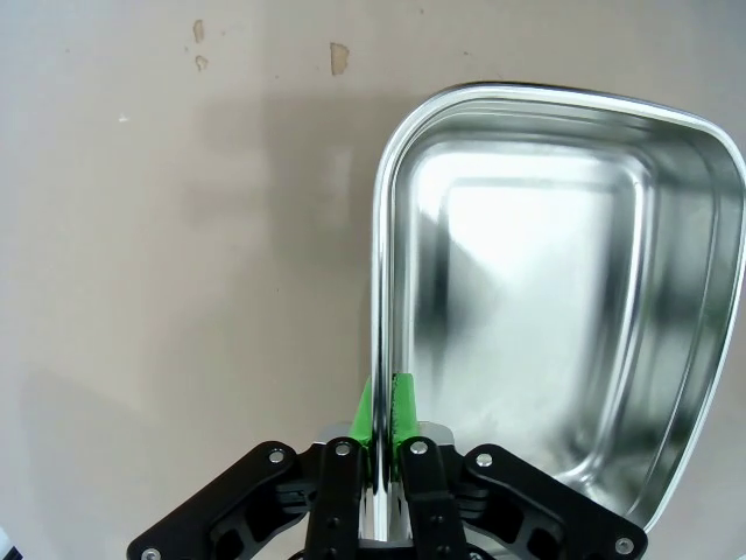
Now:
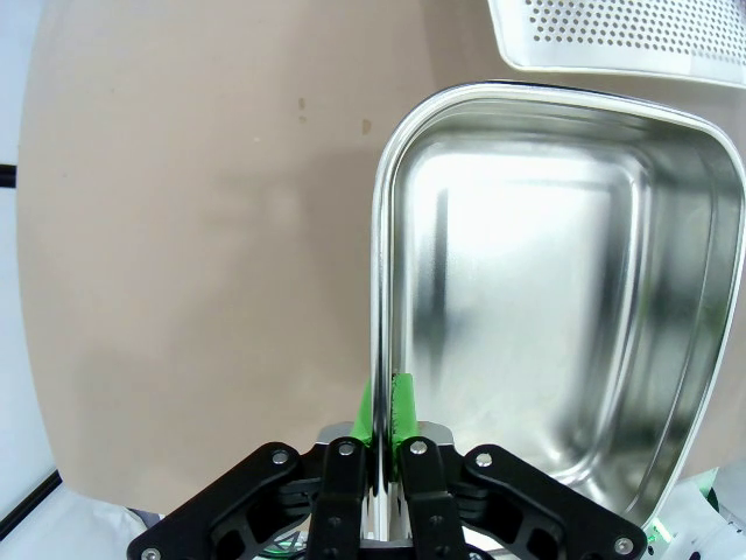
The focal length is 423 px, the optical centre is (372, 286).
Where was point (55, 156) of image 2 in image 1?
out of view
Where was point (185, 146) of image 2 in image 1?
[24, 153]
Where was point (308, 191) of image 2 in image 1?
[225, 214]
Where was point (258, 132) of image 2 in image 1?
[122, 104]
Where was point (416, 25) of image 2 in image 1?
out of view
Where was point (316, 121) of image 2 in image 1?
[228, 61]
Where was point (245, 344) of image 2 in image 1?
[173, 473]
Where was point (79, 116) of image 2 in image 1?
out of view
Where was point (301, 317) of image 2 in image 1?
[250, 443]
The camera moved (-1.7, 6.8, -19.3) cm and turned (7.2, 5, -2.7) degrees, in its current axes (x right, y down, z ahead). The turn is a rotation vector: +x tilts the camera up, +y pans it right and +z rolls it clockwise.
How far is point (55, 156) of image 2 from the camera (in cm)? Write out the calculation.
Same point in image 1: out of view, so can't triangulate
Depth by eye ~ 32.6 cm
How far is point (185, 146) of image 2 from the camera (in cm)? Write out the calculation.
Same point in image 1: (24, 153)
Lens distortion: too large to triangulate
Depth by eye ~ 33.5 cm
